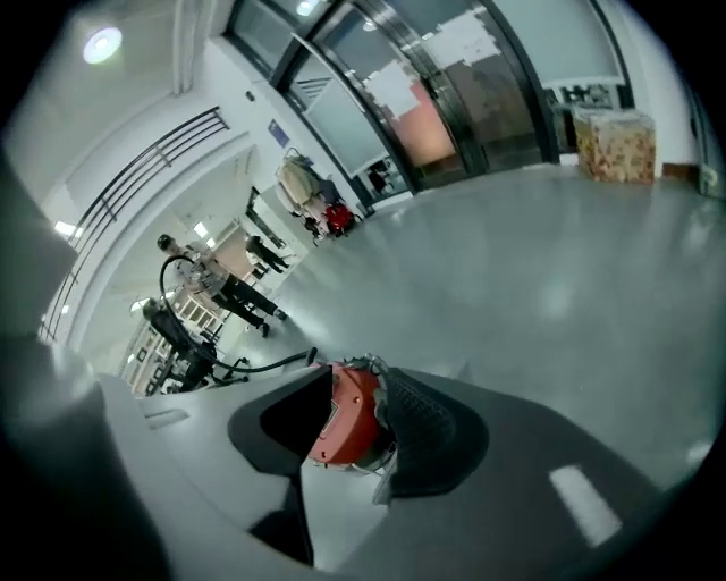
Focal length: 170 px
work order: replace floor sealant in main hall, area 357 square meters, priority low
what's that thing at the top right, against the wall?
it's a boxy object with a brown and cream patterned surface.
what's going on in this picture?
it's a tilted fisheye view from a gripper in a bright indoor hall, with a few people off to the left and a big open floor.
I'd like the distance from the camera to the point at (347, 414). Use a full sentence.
The distance from the camera to the point at (347, 414) is 25.0 centimeters.
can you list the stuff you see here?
there are people, glass doors with papers on them, a railing, hanging clothes, a patterned box, a black cable, ceiling lights and a red object by the gripper.
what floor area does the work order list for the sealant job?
it lists 357 square meters.
